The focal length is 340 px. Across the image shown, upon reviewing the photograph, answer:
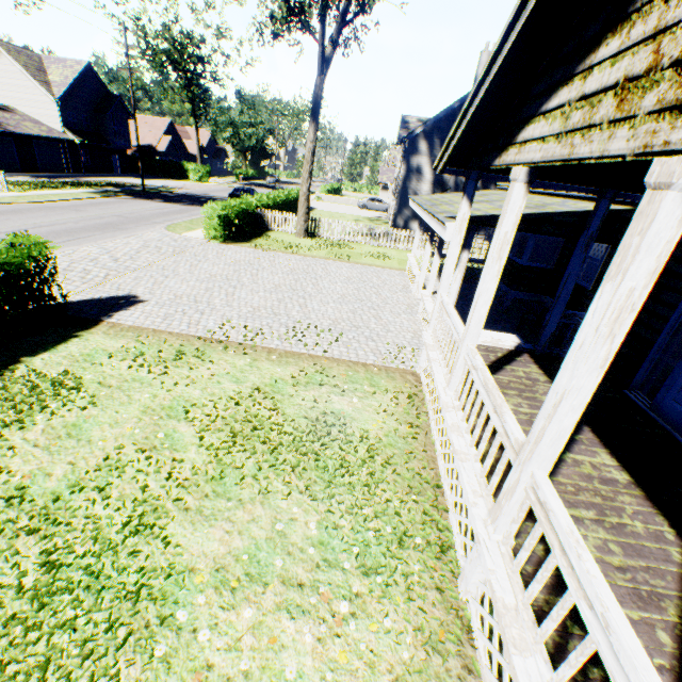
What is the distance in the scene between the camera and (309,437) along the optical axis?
5891 mm

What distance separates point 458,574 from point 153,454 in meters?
4.55

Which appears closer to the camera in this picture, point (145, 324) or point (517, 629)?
point (517, 629)

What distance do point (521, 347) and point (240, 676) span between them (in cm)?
755

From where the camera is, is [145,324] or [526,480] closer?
[526,480]

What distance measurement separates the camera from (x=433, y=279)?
11352 millimetres

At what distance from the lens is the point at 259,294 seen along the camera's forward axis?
38.8 feet

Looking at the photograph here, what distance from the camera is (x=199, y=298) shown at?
10828 millimetres

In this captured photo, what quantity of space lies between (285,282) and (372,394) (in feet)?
24.6

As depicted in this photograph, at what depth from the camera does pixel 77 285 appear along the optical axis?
34.6 ft

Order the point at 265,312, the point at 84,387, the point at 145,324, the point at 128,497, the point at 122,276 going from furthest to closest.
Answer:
1. the point at 122,276
2. the point at 265,312
3. the point at 145,324
4. the point at 84,387
5. the point at 128,497

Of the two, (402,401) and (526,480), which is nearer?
(526,480)

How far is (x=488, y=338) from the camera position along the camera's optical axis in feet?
26.6

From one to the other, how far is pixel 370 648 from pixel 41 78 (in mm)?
53728

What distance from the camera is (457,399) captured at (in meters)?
5.46

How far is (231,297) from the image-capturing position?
11250mm

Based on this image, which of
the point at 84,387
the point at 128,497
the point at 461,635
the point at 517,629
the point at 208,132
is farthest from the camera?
the point at 208,132

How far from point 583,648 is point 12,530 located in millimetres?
5667

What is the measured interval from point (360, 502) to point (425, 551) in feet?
3.35

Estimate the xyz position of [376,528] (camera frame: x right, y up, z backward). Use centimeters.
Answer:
(48, -249, -454)

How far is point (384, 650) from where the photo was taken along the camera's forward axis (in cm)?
340

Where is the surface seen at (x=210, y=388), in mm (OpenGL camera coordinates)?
(-2608, -947, -6812)

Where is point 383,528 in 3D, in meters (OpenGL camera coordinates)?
(0.56, -2.50, -4.57)
